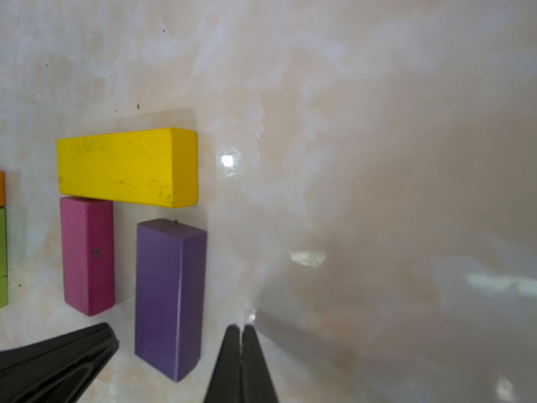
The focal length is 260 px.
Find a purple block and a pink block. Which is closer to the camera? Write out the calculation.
Purple block: at (170, 244), depth: about 10.6 cm
Pink block: at (86, 215), depth: about 13.6 cm
Comparison: 10.6 < 13.6
Answer: purple block
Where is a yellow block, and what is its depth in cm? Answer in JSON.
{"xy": [140, 166], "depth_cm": 11.0}
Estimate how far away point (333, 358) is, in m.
0.09
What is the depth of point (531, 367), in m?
0.07
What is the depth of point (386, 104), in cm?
7.8
